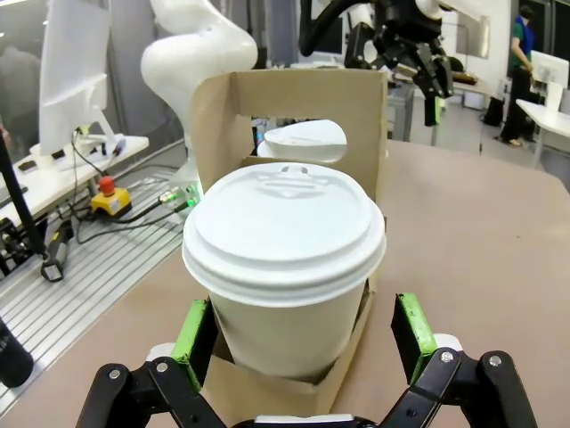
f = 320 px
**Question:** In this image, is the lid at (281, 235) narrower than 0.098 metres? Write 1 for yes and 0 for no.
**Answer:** 1

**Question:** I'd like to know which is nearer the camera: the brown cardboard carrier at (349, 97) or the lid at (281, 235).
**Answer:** The lid.

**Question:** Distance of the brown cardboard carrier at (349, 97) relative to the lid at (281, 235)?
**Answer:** 8.4 centimetres.

